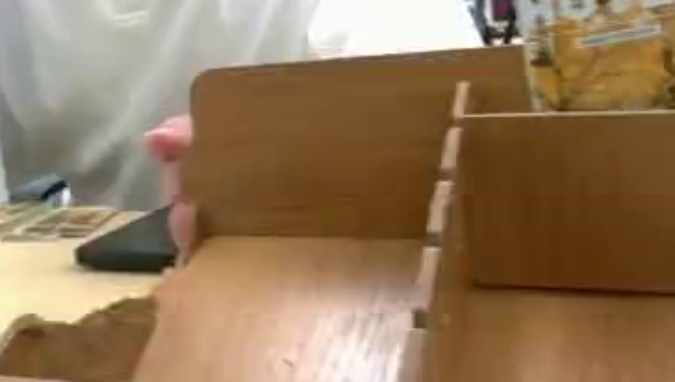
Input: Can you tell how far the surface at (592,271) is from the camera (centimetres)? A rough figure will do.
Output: 24
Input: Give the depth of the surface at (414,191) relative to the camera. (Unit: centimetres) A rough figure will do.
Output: 27
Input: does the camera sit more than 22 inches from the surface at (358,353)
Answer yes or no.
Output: No.
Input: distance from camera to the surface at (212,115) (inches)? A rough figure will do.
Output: 11
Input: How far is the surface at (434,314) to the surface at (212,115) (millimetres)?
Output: 125
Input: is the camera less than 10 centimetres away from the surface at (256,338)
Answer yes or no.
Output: No.
